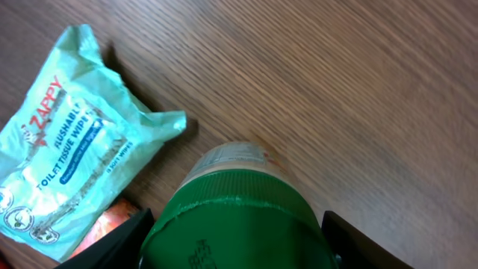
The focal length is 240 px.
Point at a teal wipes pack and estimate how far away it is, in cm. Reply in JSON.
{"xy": [64, 149], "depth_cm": 12.8}
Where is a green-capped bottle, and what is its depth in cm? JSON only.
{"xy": [239, 217], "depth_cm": 6.8}
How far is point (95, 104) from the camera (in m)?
0.120
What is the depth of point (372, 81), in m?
0.143
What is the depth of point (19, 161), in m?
0.132
